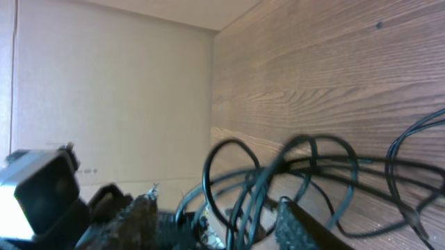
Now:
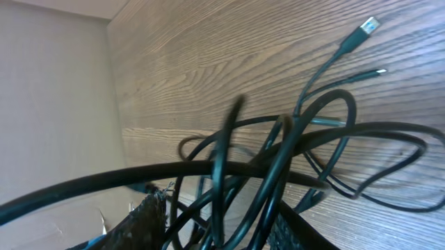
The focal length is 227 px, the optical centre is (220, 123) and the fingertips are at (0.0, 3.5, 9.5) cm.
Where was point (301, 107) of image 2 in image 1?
[398, 149]
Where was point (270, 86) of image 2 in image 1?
[374, 121]
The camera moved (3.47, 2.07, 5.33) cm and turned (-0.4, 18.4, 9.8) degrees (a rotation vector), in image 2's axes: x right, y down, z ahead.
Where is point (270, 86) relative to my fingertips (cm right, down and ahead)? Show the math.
In image 1: (374, 121)
Lens distortion: small
With the camera's turn undone = (374, 121) rotated by (0.4, -18.4, -9.8) degrees = (282, 103)
Parallax in y = 103 − 86 = 17 px
Pixels from centre = 103 − 123 = -20 px
Depth = (focal length × move down − pixels from centre × move ahead) / parallax = (227 × 2.07 − (-20) × 5.33) / 17 = (469.89 − (-106.6)) / 17 = 576.49 / 17 = 33.9 cm
Right of the camera = (x − centre x) × depth / focal length = (270 − 220) × 33.9 / 227 = 7.5 cm
Down from the camera = (y − centre y) × depth / focal length = (86 − 123) × 33.9 / 227 = -5.5 cm
Offset = (right, down, depth) − fingertips = (7.5, -5.5, 33.9) − (0.0, 3.5, 9.5) = (7.5, -9.0, 24.4) cm
Between the fingers? no
